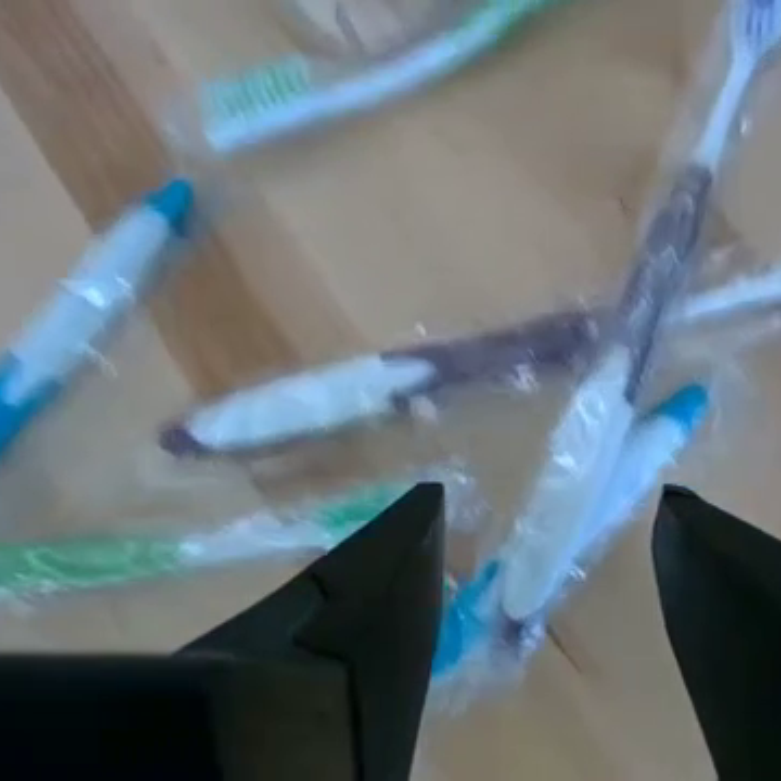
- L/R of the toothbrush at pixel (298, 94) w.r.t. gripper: Left.
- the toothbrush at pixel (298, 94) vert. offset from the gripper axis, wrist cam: Up: 6.4 centimeters.
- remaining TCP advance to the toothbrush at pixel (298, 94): 10.4 centimeters.
